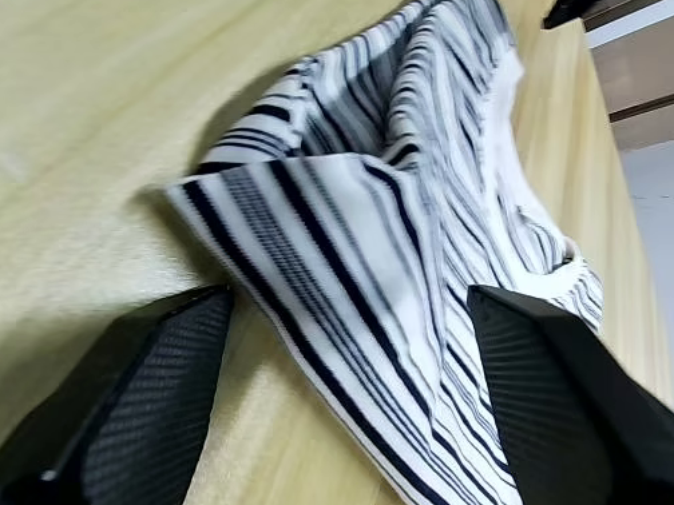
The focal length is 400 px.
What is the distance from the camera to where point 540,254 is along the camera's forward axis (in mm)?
250

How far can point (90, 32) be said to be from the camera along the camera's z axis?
3.61 inches

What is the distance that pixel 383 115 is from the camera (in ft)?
0.510

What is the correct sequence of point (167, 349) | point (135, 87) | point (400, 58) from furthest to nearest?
point (400, 58) → point (135, 87) → point (167, 349)

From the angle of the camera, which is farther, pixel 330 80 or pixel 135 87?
pixel 330 80

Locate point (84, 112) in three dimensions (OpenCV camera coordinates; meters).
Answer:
(-0.052, -0.029, 0.089)

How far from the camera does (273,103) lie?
0.373 feet

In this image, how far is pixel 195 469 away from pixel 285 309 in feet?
0.132

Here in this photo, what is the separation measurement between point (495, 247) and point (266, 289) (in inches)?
5.53

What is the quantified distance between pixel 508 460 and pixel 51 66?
0.399 ft

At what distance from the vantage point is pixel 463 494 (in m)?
0.147

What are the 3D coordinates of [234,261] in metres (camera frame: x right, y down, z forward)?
(-0.024, 0.002, 0.098)

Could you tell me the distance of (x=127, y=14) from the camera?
98 mm

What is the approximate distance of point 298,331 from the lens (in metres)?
0.105

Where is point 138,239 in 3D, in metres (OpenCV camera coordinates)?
(-0.043, -0.003, 0.090)

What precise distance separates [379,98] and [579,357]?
124 mm

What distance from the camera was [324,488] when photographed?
112 mm

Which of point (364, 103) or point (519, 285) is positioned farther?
point (519, 285)

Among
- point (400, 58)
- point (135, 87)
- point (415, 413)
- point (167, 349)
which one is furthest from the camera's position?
point (400, 58)

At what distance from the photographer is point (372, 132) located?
0.148 m

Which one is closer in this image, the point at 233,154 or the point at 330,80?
the point at 233,154

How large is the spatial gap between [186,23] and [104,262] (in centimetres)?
6.5

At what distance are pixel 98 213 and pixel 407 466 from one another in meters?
0.112
